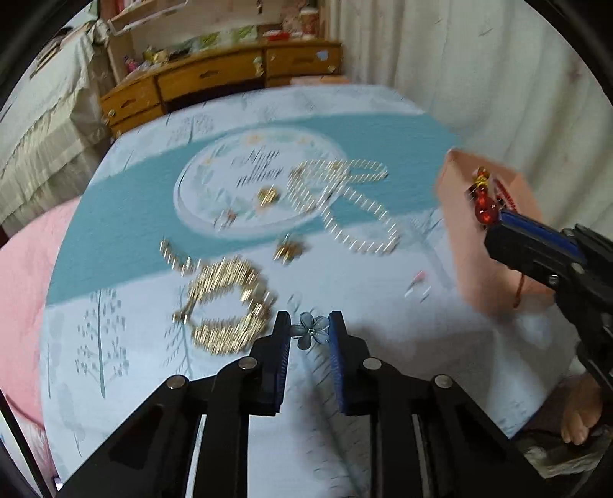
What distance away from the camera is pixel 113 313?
0.523 feet

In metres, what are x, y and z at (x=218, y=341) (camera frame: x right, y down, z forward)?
(-0.061, 0.057, 0.152)

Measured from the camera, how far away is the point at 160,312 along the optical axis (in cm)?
16.3

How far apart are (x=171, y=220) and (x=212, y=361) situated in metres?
0.15

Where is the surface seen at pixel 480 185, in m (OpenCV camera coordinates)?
(0.209, -0.089, 0.215)

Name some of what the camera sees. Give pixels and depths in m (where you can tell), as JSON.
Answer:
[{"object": "white curtain", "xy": [479, 76]}, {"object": "pale bead necklace", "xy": [344, 203]}, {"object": "blue bed cover", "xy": [134, 214], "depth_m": 0.222}, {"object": "small blue flower ornament", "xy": [312, 331], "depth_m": 0.143}]

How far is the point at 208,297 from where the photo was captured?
0.17 meters

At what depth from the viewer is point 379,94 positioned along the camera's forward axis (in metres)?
0.40

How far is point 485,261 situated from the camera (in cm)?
13.6

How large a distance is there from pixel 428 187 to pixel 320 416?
25.1 centimetres

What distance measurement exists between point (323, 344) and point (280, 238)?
0.309 feet

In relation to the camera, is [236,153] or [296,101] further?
[296,101]

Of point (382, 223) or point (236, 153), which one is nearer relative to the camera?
point (382, 223)

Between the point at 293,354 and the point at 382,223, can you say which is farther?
the point at 382,223

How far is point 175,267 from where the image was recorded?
7.25 inches

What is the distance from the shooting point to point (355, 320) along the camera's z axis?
0.525ft

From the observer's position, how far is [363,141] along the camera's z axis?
11.12 inches

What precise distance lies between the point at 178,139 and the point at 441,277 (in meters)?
0.41
